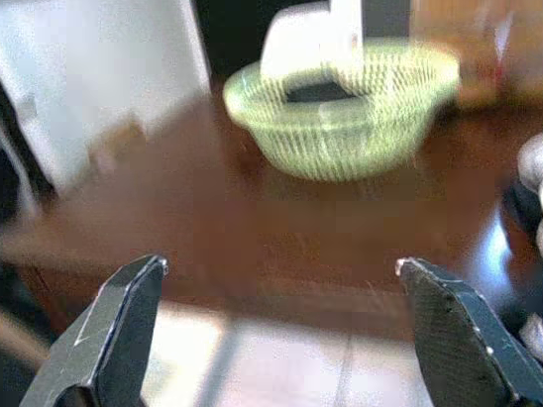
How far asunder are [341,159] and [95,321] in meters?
0.429

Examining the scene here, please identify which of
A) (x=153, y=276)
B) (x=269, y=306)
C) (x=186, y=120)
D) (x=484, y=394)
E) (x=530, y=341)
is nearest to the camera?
(x=484, y=394)

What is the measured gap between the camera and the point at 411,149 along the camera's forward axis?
1.687 feet

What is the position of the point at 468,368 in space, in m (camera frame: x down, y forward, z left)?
(0.032, 0.077, -0.038)

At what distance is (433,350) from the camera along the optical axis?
0.092 m

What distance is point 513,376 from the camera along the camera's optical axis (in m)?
0.067

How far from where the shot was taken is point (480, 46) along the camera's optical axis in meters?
0.558

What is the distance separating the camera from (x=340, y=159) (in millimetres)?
482

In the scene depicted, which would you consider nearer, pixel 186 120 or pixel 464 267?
pixel 464 267

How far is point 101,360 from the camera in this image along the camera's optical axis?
0.224 ft

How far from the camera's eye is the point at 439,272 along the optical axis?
9.9 centimetres

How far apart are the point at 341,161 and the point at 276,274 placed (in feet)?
0.594

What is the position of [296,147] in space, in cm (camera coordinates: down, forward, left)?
(-6.7, 48.3, -3.0)

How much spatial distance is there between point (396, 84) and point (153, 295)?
24.38 inches

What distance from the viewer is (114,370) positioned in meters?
0.072

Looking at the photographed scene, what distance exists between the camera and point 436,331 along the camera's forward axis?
0.091 meters

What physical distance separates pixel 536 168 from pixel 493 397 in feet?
1.069

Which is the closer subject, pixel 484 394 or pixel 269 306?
pixel 484 394

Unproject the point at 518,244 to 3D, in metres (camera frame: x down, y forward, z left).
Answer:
(0.035, 0.349, -0.211)

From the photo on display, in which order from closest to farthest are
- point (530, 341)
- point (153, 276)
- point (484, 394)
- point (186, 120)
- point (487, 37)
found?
1. point (484, 394)
2. point (153, 276)
3. point (530, 341)
4. point (487, 37)
5. point (186, 120)

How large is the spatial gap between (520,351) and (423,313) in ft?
0.089

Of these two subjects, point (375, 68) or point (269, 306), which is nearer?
point (269, 306)

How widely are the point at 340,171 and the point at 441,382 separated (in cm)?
40.8
